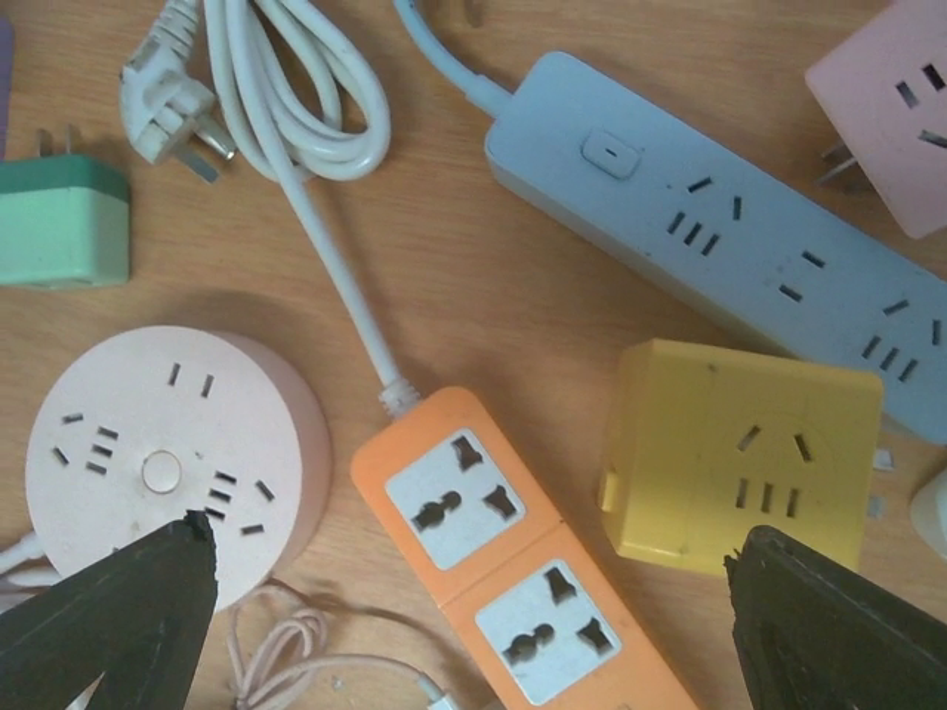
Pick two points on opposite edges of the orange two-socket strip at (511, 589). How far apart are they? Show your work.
Physical span ≈ 4.8 cm
Endpoints: (454, 629), (580, 541)
Span in the image = sqrt((580 - 454)^2 + (629 - 541)^2) = 154 px
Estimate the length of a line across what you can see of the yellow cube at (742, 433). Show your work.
Physical span ≈ 5.7 cm
Endpoints: (719, 575), (756, 355)
Span in the image = sqrt((756 - 719)^2 + (575 - 355)^2) = 223 px
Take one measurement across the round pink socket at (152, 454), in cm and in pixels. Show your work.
Physical span ≈ 10.3 cm
Endpoints: (33, 428), (327, 494)
Span in the image = sqrt((327 - 33)^2 + (494 - 428)^2) = 301 px
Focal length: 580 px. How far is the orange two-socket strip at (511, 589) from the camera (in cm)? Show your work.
Depth = focal length * physical span / span in the image = 580 * 4.8 / 154 = 18.1 cm
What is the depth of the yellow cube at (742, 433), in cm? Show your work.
Depth = focal length * physical span / span in the image = 580 * 5.7 / 223 = 14.8 cm
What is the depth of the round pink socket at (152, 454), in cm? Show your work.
Depth = focal length * physical span / span in the image = 580 * 10.3 / 301 = 19.8 cm
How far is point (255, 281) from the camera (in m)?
0.225
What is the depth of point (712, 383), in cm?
14.9
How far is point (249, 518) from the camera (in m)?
0.191
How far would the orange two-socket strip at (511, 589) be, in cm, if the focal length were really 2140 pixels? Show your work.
Depth = focal length * physical span / span in the image = 2140 * 4.8 / 154 = 66.7 cm
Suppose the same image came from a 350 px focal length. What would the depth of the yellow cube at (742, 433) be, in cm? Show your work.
Depth = focal length * physical span / span in the image = 350 * 5.7 / 223 = 8.9 cm
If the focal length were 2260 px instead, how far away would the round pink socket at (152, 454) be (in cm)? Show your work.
Depth = focal length * physical span / span in the image = 2260 * 10.3 / 301 = 77.3 cm
